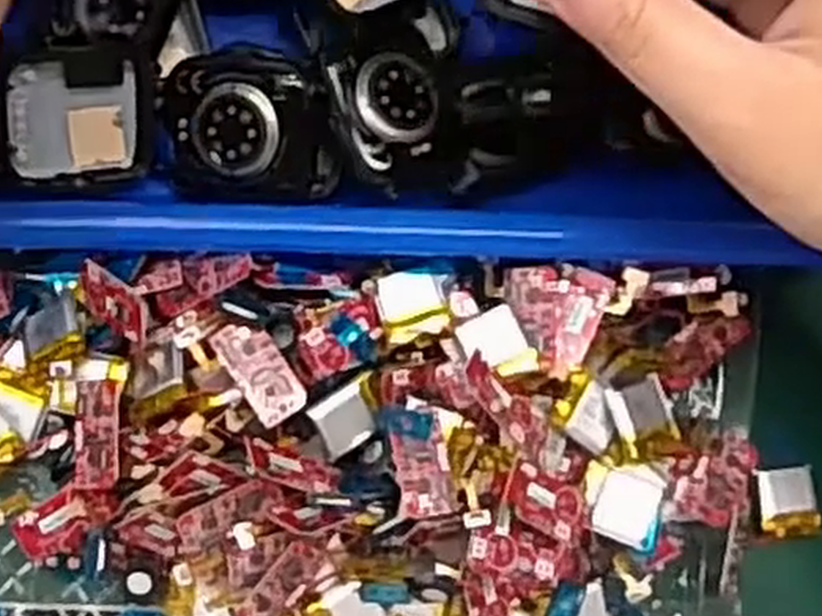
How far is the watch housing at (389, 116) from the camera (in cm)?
30.7
